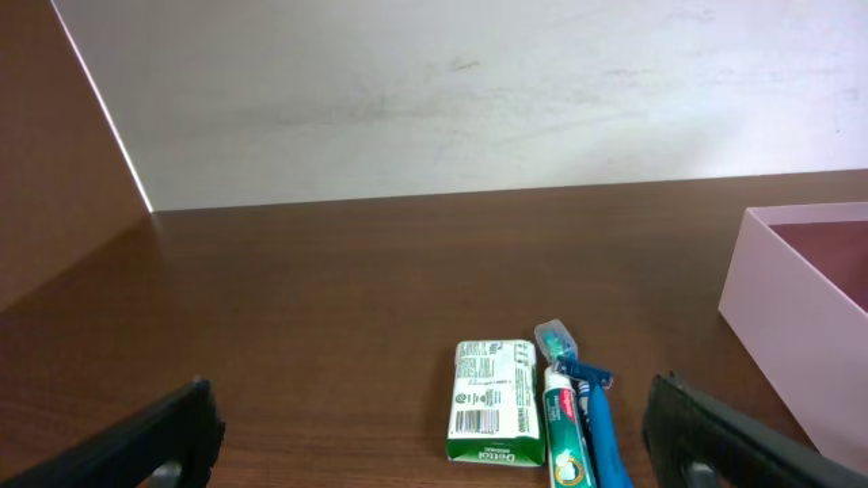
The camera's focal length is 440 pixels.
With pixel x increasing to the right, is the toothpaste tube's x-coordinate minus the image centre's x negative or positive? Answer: positive
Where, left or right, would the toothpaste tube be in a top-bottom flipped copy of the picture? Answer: right
